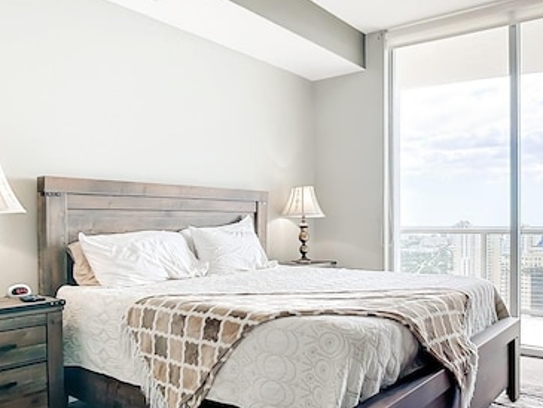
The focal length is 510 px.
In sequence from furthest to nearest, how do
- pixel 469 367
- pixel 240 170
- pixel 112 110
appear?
pixel 240 170 → pixel 112 110 → pixel 469 367

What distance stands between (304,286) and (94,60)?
198 cm

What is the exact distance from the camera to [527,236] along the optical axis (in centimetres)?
484

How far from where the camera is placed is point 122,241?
3028mm

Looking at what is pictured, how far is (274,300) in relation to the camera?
2.18 metres

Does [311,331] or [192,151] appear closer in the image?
[311,331]

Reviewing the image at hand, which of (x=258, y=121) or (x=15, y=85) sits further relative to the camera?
(x=258, y=121)

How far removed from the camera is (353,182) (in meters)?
5.07

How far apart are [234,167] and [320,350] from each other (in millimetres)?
2933

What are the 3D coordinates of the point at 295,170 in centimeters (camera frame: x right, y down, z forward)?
(24, -33, 510)

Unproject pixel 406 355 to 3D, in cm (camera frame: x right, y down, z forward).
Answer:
(50, 56, 183)

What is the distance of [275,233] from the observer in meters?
4.86

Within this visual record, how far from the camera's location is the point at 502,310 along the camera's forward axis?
290cm

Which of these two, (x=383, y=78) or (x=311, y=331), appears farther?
(x=383, y=78)

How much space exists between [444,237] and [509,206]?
98cm

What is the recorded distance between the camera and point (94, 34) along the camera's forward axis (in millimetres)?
3321

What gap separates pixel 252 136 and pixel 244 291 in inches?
91.3

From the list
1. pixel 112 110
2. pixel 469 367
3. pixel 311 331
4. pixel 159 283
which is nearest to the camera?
pixel 311 331

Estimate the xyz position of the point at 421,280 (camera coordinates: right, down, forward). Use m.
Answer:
(0.86, 0.44, 2.89)

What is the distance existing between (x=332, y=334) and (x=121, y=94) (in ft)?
8.17

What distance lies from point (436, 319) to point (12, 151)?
240 centimetres

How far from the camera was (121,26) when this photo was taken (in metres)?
3.49

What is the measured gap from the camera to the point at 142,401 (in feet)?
7.32
